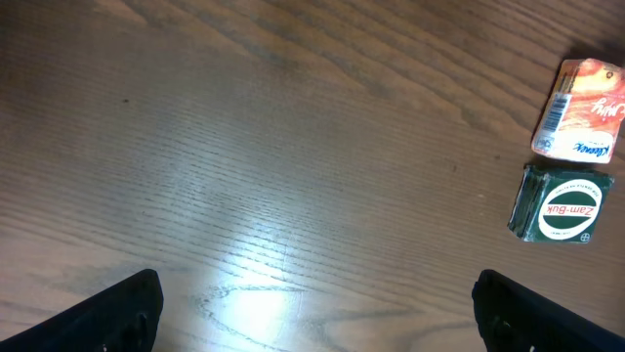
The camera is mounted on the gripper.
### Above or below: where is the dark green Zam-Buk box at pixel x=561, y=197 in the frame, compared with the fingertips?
Above.

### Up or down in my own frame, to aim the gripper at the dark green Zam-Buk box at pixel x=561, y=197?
Down.

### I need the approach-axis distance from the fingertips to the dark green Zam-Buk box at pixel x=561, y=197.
15.4 cm.

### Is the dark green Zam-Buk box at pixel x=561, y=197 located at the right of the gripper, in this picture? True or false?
True.

